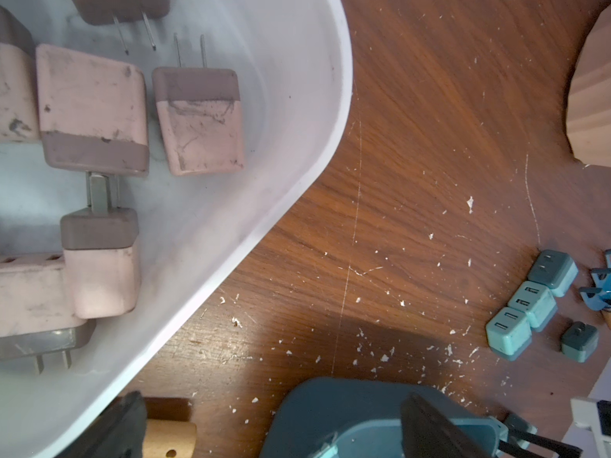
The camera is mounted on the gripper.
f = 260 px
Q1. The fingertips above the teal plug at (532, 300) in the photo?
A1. No.

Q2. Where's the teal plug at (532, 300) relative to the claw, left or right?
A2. Should be right.

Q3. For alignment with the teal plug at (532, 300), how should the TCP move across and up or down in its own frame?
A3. The gripper should go 31cm to the right and 11cm down.

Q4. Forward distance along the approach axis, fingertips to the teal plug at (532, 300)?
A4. About 18cm.

